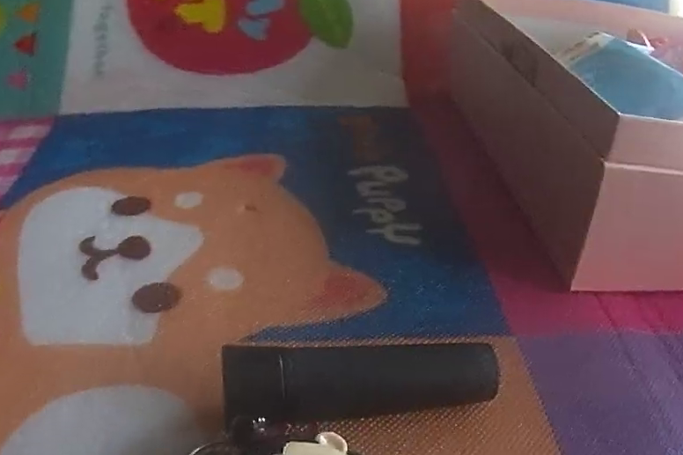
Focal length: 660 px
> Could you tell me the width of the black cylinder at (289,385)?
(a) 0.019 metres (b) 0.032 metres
a
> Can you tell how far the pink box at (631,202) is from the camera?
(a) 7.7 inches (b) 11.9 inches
a
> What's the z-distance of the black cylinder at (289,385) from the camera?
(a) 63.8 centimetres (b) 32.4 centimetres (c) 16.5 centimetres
c
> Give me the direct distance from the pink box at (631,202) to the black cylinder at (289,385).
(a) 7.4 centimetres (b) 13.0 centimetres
b
